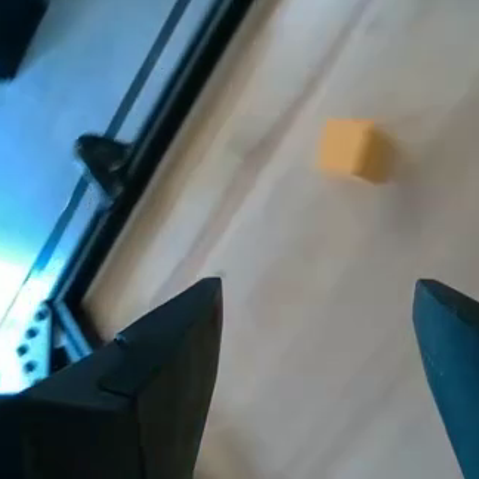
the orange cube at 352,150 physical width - 4.5 centimeters
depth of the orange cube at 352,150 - 26.0 centimeters
